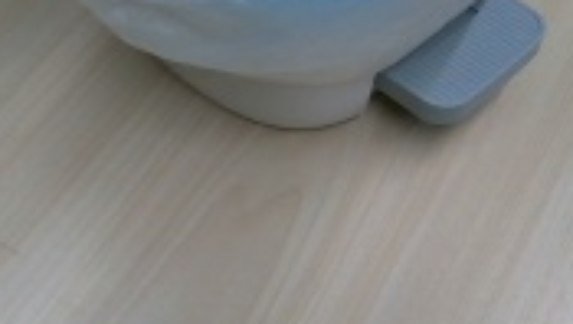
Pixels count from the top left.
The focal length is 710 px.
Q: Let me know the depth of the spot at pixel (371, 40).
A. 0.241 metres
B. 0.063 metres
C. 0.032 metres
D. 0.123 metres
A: A
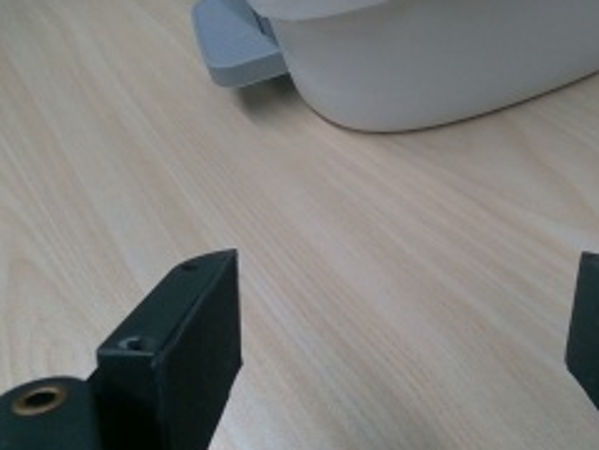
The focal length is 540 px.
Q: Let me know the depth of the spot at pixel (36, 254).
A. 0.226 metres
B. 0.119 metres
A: A
